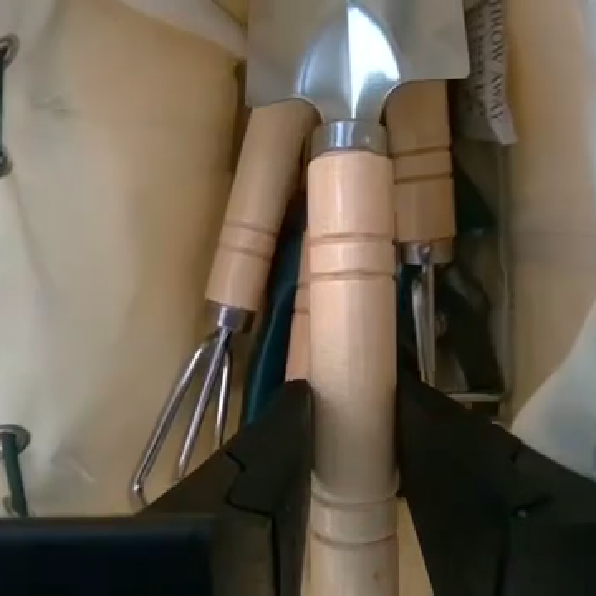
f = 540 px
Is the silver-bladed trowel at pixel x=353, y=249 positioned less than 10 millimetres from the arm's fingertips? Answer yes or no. No
